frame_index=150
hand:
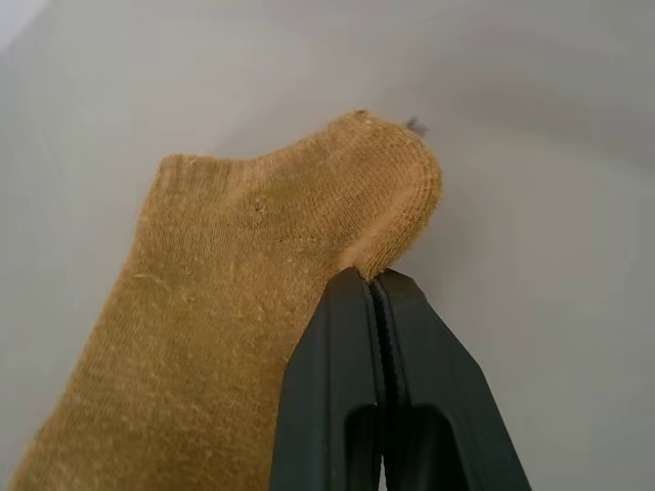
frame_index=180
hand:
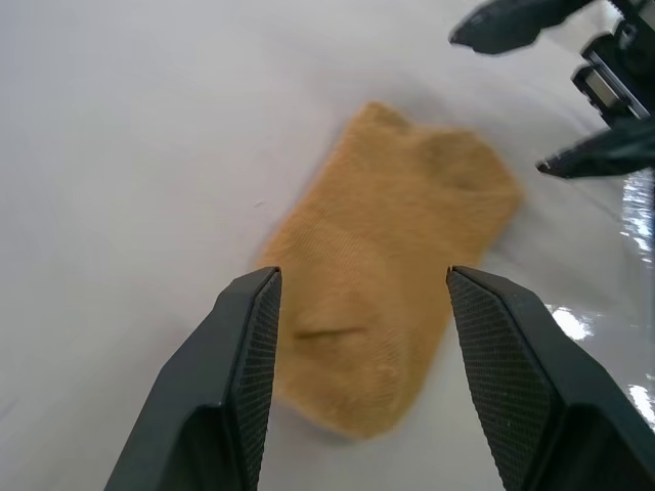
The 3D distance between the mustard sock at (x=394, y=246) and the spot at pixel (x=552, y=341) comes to 101 mm.
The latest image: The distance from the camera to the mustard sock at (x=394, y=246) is 166 mm.
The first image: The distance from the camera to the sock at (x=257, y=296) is 103 mm.
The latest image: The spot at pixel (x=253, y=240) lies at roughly 150 mm from the camera.
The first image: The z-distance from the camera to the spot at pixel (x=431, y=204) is 93 mm.
